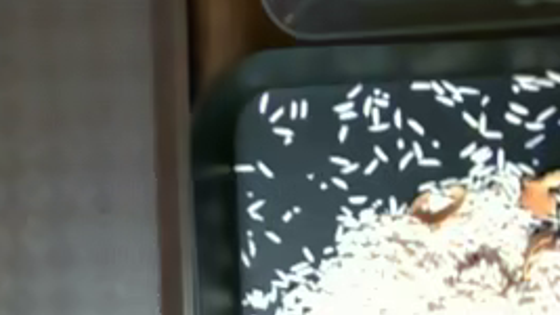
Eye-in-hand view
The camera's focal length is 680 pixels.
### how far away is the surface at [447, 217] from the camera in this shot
9.4 in from the camera.

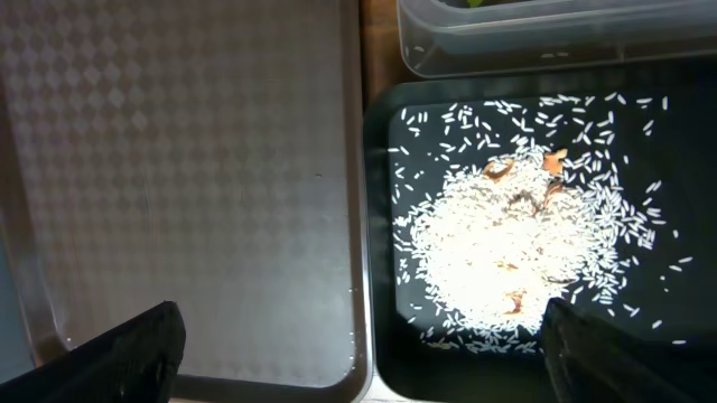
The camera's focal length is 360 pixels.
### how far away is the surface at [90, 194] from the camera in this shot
11.3 in from the camera.

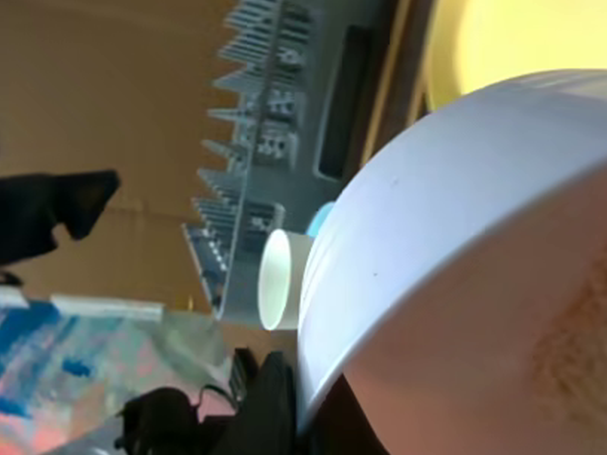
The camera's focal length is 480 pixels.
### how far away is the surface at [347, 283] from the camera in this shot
3.2 in from the camera.

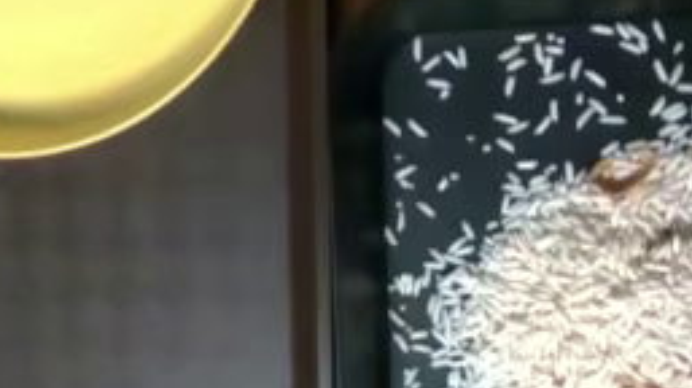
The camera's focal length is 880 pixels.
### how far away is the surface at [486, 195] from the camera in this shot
10.2 in from the camera.

